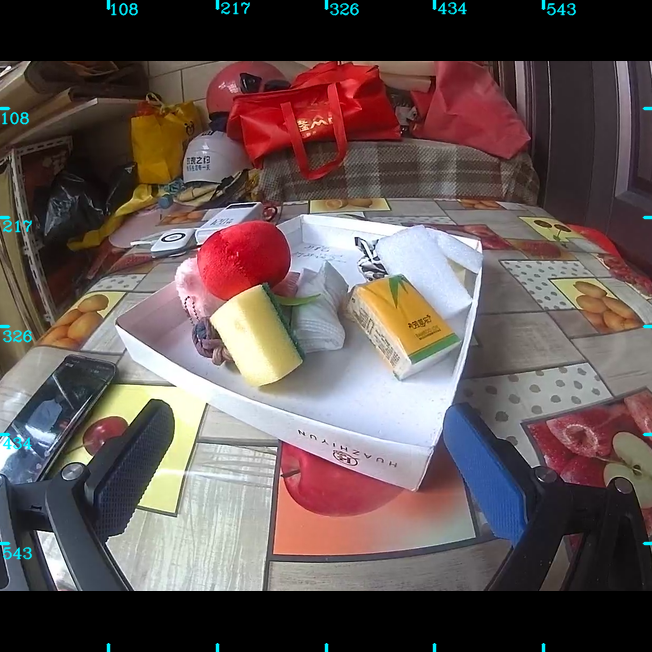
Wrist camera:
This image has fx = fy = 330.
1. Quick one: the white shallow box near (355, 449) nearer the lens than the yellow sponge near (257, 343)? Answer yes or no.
yes
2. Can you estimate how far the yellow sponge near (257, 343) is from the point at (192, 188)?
790mm
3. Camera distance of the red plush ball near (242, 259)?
196mm
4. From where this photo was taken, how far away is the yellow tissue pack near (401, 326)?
216mm
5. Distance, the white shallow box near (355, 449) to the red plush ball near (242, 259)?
130mm
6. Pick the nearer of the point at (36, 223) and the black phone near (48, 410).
the black phone near (48, 410)
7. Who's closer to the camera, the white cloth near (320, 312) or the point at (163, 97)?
the white cloth near (320, 312)
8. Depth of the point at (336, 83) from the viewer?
605mm
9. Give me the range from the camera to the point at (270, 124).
645mm
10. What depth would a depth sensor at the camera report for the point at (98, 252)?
862mm
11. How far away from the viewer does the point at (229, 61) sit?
789mm
